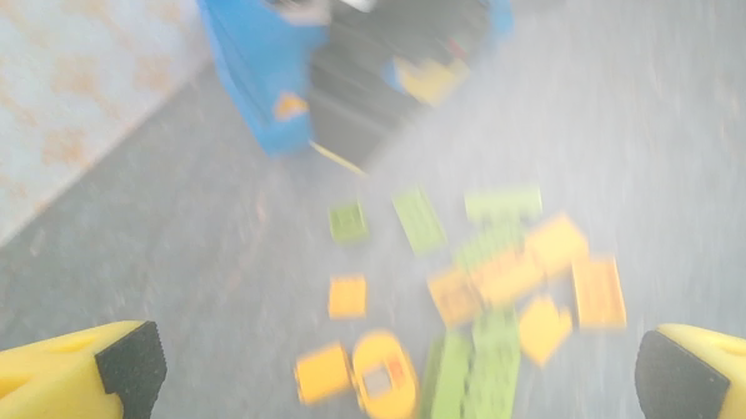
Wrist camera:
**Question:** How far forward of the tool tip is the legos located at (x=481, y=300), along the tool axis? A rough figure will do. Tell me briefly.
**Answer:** Estimated 227 millimetres.

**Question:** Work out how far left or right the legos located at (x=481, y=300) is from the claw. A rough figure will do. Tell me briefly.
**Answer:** About 63 millimetres to the right.

